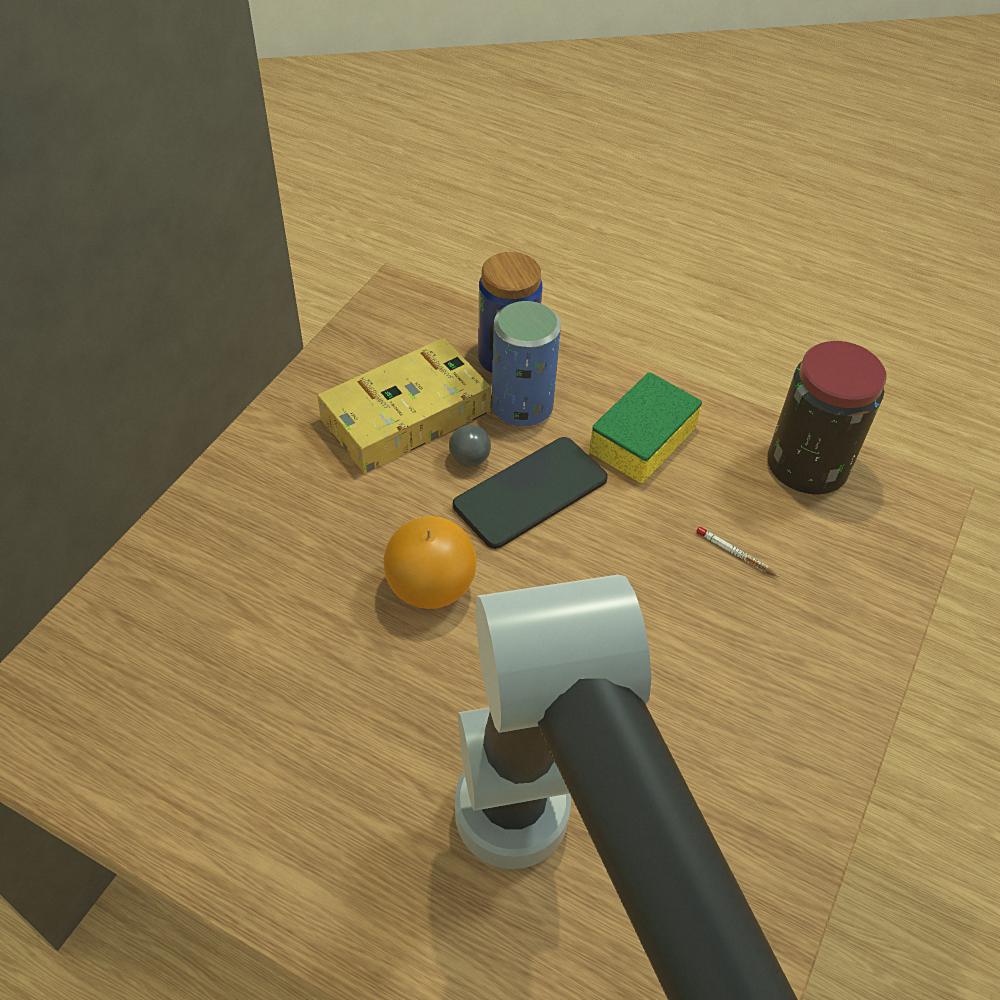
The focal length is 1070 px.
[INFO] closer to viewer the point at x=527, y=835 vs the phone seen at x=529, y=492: The point at x=527, y=835.
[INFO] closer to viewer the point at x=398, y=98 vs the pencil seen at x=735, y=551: The pencil seen at x=735, y=551.
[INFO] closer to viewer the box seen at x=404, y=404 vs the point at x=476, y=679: The point at x=476, y=679.
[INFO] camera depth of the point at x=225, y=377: 136.7 cm.
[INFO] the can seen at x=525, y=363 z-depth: 105.0 cm.
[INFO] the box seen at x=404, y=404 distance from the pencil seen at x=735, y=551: 36.0 cm.
